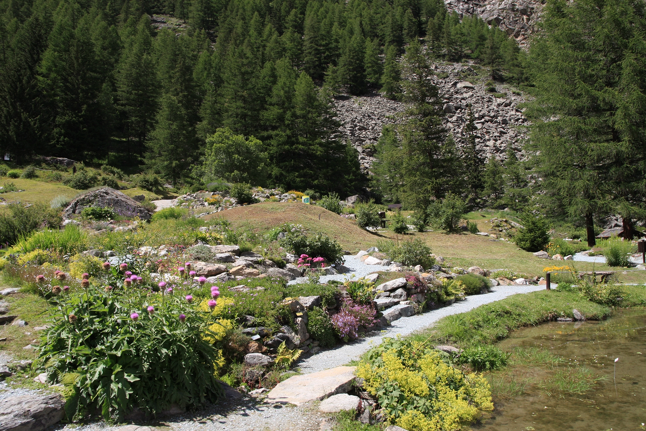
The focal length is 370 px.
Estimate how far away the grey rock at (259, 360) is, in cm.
493.0
